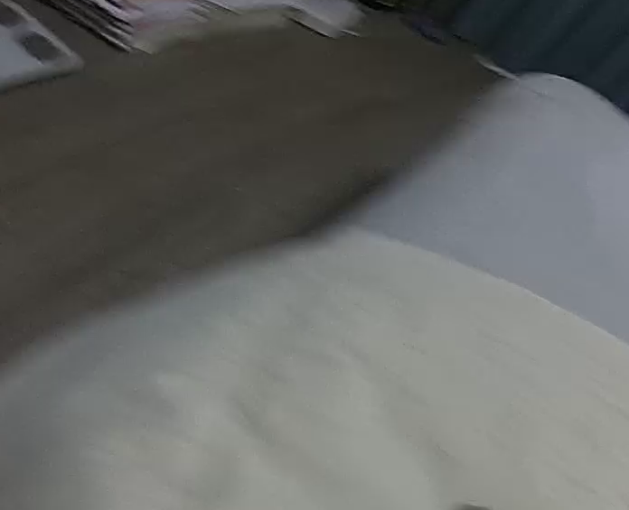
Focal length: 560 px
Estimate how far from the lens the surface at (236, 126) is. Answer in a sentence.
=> The surface at (236, 126) lies at roughly 85.0 cm from the camera.
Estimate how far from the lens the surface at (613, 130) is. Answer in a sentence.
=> The surface at (613, 130) lies at roughly 57.6 cm from the camera.
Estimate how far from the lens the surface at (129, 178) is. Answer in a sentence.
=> The surface at (129, 178) lies at roughly 66.4 cm from the camera.
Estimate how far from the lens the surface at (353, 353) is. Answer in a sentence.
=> The surface at (353, 353) lies at roughly 13.1 cm from the camera.
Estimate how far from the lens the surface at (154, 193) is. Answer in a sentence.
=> The surface at (154, 193) lies at roughly 66.6 cm from the camera.
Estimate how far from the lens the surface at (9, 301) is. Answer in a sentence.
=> The surface at (9, 301) lies at roughly 47.7 cm from the camera.
